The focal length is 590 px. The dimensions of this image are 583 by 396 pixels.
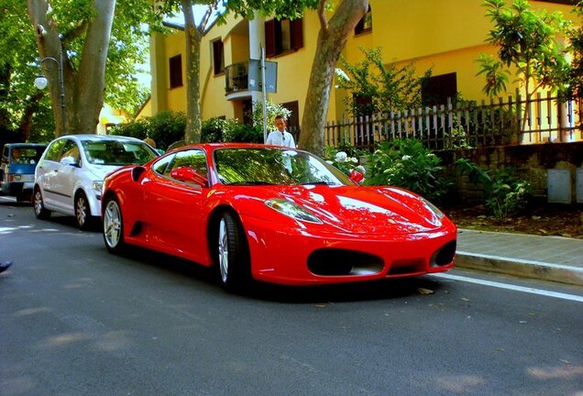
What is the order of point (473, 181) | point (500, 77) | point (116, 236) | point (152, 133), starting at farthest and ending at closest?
1. point (152, 133)
2. point (500, 77)
3. point (473, 181)
4. point (116, 236)

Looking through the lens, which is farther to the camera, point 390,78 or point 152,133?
point 152,133

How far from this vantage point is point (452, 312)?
451cm

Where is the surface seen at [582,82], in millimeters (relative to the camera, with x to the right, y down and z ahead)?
(4069, -1608, 8180)

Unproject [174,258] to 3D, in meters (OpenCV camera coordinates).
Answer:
(-1.41, 0.72, 7.04)

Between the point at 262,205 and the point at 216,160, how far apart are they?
118cm

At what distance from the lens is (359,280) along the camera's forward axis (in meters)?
4.67

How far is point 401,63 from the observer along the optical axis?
17.2 metres

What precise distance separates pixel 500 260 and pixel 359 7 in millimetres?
6026

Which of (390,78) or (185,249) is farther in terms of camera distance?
(390,78)

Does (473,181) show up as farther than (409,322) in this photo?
Yes

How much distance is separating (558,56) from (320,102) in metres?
4.05

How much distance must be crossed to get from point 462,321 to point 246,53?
77.1 feet

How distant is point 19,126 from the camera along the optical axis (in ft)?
111

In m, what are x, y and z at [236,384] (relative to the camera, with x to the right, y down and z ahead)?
(-0.29, 1.00, 3.13)

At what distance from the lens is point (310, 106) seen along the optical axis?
10742mm

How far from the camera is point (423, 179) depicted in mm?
9453

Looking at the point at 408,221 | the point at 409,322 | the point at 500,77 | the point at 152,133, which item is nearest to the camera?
the point at 409,322

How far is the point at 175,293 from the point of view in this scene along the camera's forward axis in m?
5.19

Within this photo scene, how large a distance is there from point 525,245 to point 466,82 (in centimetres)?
994

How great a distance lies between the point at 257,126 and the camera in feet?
57.8

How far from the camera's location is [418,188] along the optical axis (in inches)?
368

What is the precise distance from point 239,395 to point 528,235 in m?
5.62
